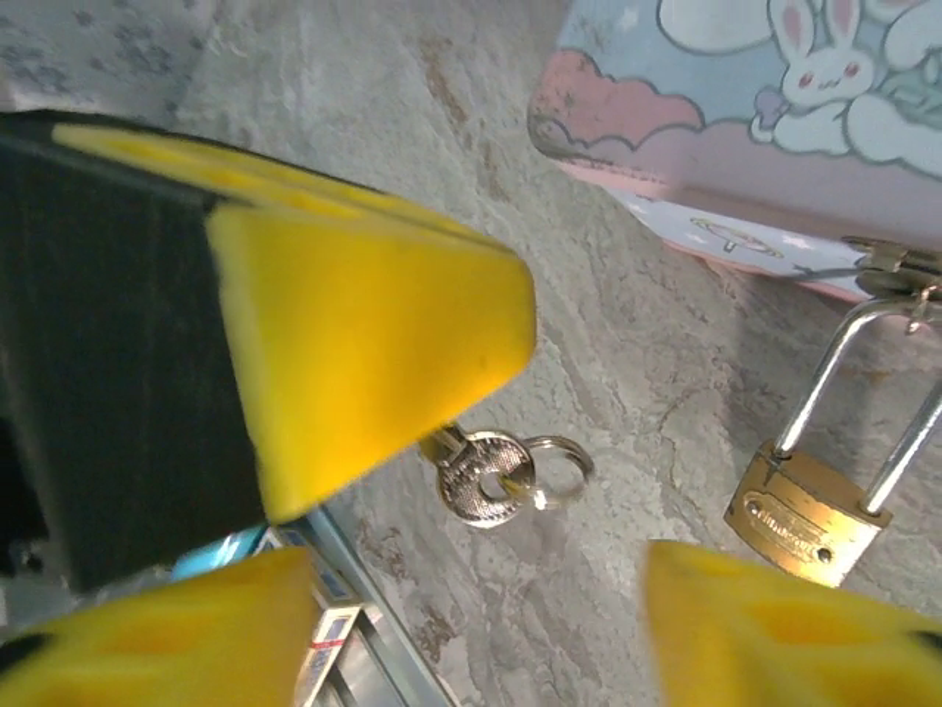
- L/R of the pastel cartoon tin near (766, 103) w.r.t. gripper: Right
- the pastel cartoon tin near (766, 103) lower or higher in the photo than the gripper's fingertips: Higher
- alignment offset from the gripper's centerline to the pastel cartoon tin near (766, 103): Right by 52 mm, up by 69 mm
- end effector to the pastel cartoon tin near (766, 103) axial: 42 mm
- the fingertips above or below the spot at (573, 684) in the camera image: Above
